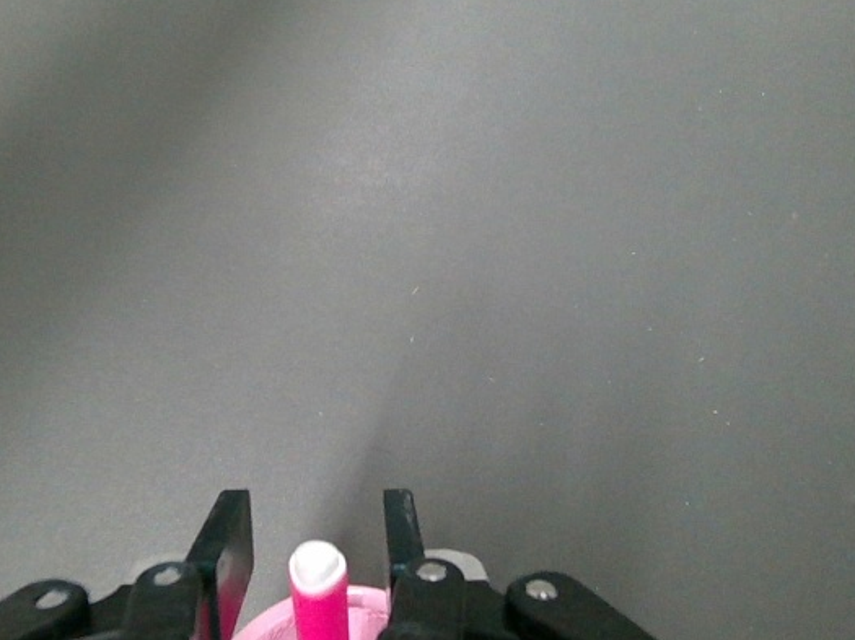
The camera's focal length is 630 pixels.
- How far does the pink marker @ x=318, y=622 sit from the gripper fingertips (mm)? Tell me briefly.
- Right now, the pink marker @ x=318, y=622 is 23 mm from the gripper tips.
